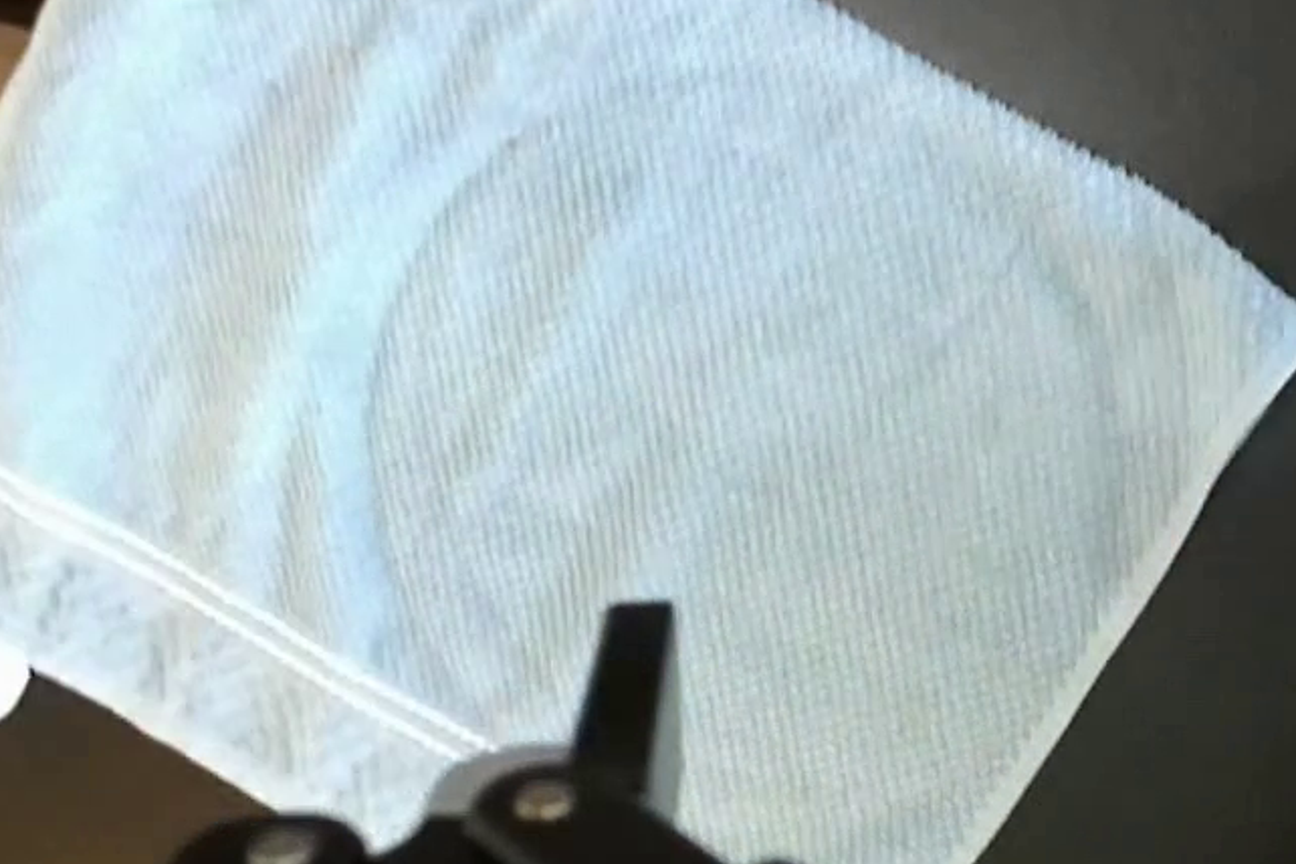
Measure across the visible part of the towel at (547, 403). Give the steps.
True size ≈ 42.0 cm
Edge pixels: (5, 96), (1076, 703)
Size in pixels = √((1076 - 5)² + (703 - 96)²) = 1231 px
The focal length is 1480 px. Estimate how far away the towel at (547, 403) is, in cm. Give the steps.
Distance from the camera = focal length · true size / size in pixels = 1480 · 42.0 / 1231 = 50.5 cm
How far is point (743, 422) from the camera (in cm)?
48.3
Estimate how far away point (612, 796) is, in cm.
11.6
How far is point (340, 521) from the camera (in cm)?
51.8
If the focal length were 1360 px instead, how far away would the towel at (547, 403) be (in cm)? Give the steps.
Distance from the camera = focal length · true size / size in pixels = 1360 · 42.0 / 1231 = 46.4 cm
